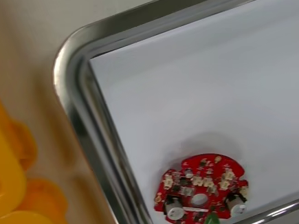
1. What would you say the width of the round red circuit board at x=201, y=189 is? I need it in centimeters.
9.7cm
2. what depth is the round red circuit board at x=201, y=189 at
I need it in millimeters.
261mm
